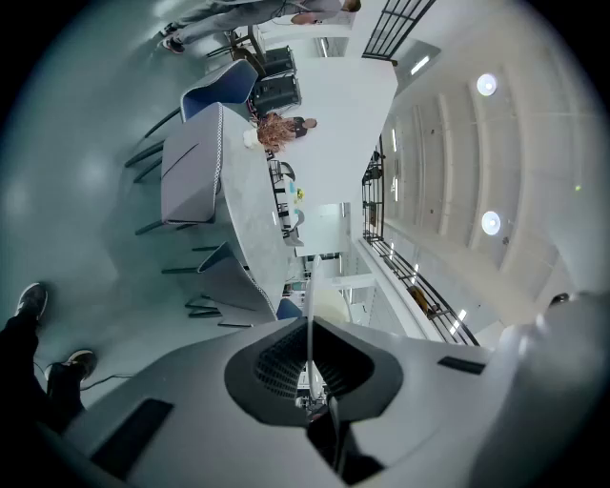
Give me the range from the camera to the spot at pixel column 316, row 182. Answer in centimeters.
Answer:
337.4 cm
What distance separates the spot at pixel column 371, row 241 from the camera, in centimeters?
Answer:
543.7 cm
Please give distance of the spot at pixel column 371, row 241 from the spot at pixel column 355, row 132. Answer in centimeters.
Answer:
390.5 cm
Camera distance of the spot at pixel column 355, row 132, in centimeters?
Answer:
281.1 cm
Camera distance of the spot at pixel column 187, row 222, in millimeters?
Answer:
454 mm
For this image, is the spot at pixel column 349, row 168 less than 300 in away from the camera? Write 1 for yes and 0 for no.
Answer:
1
